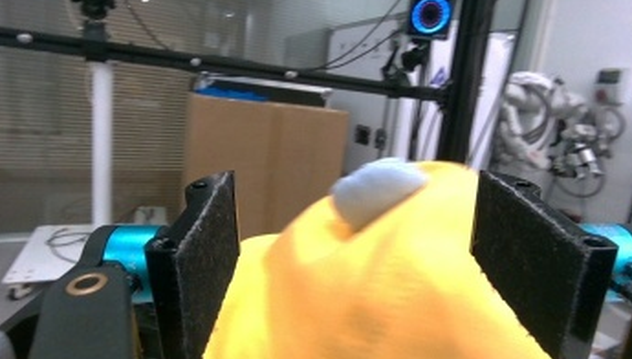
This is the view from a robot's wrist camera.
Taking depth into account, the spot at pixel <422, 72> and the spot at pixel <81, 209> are 1.91 m apart.
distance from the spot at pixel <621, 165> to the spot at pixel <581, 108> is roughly 0.50 m
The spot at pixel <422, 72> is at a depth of 1.22 m.
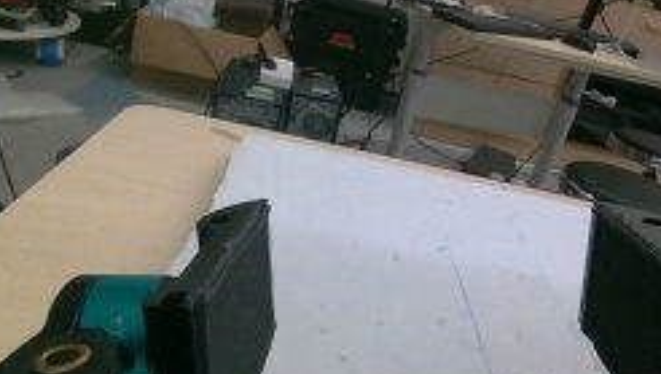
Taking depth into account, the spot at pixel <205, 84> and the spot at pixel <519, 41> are 1.52 m apart.
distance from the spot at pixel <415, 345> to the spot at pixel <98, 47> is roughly 3.01 m
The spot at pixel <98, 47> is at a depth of 2.93 m.
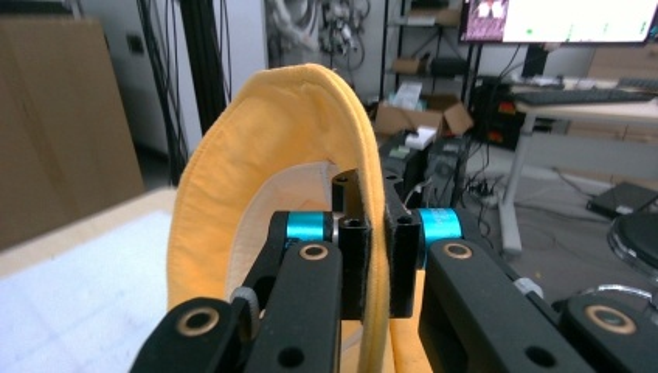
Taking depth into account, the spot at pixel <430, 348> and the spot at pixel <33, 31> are 1.82 m apart.
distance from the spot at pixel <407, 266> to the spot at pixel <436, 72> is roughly 2.89 m
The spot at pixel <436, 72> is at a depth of 2.69 m.
